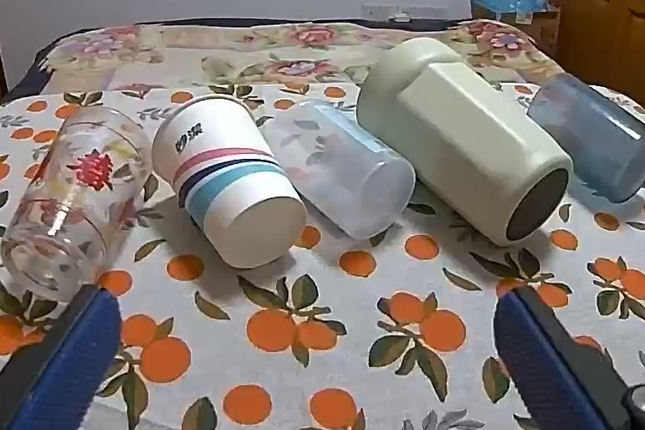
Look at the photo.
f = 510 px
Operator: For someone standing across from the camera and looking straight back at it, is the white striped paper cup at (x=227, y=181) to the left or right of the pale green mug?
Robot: Right
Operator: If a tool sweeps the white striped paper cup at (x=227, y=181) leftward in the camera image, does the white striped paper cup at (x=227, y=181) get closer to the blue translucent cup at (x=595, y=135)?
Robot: No
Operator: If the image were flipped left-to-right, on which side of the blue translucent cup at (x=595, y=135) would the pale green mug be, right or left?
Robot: Right
